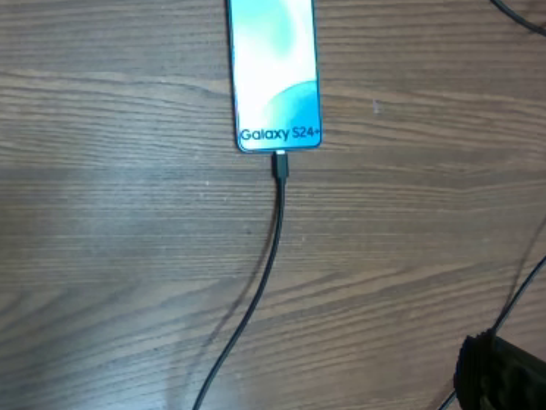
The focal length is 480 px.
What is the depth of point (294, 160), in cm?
40.9
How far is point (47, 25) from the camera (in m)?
0.355
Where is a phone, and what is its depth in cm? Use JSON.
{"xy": [272, 28], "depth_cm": 39.3}
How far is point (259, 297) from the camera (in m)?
0.396
